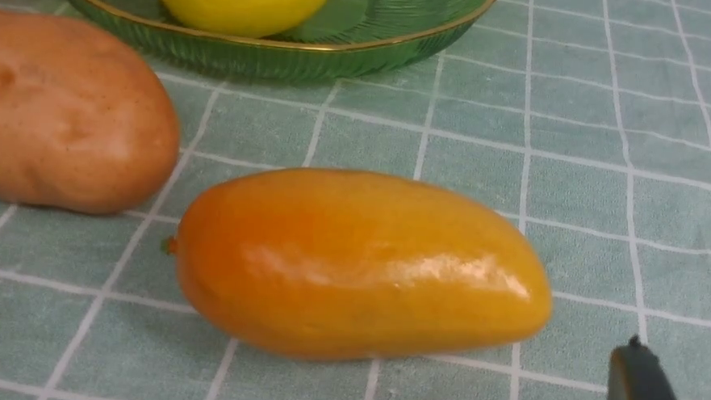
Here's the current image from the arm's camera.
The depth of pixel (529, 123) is 35.1cm.
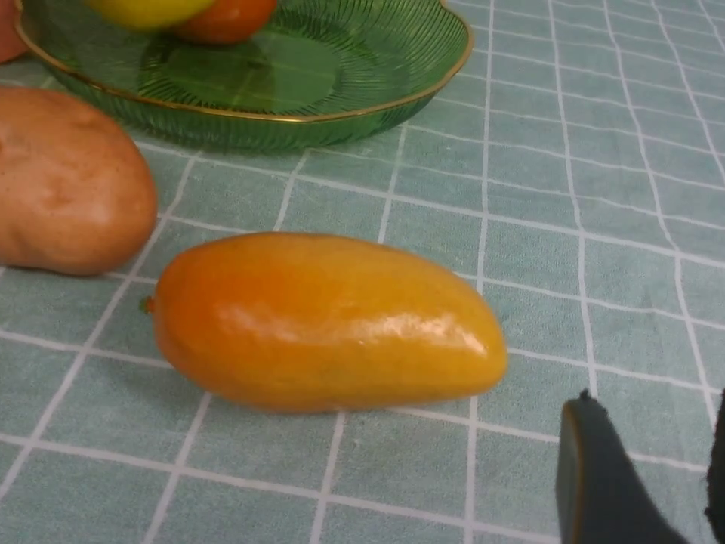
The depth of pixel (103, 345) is 25.5cm.
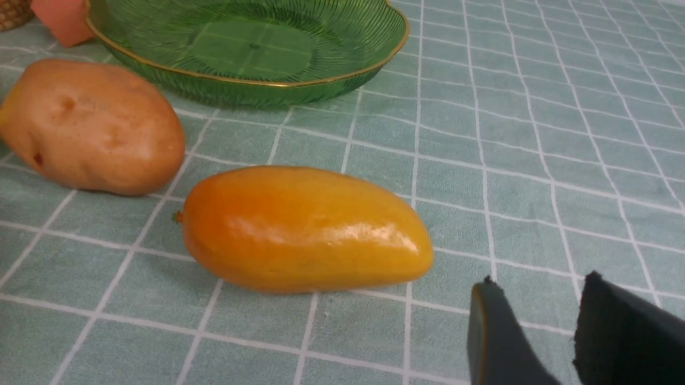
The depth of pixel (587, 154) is 36.8cm.
